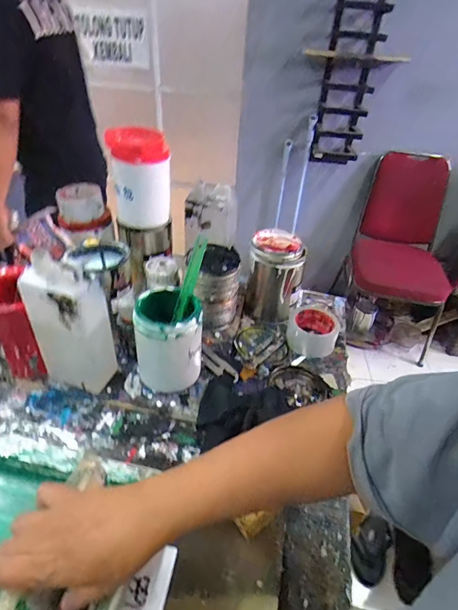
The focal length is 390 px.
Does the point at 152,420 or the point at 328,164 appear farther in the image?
the point at 328,164

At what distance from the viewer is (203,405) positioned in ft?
2.02

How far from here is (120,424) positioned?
59.2 centimetres

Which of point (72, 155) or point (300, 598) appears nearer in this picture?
point (300, 598)

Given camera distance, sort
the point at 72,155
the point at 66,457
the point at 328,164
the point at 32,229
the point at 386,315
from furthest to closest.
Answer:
1. the point at 386,315
2. the point at 328,164
3. the point at 72,155
4. the point at 32,229
5. the point at 66,457

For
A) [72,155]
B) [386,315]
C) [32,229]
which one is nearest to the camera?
[32,229]

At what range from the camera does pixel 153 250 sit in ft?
2.59

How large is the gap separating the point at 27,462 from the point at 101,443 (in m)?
0.10

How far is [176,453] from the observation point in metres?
0.56

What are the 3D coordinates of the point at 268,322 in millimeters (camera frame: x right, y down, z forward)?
(85, 36, 832)

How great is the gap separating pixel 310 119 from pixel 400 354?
4.047 ft

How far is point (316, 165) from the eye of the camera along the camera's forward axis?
1.88m

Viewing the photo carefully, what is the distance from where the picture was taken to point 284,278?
749mm

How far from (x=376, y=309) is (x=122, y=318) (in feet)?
5.49

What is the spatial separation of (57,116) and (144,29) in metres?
0.81

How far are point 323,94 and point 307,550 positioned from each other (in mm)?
1938

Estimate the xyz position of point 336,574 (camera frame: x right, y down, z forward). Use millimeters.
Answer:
(124, 312, 450)

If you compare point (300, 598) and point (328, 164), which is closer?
point (300, 598)

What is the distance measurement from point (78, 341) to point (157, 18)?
1736mm

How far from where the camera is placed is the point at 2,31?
1.06 metres

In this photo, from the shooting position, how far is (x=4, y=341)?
57.1 cm

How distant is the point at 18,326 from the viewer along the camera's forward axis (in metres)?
0.56

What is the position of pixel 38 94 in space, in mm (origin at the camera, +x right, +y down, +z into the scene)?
(-573, -632, 1166)
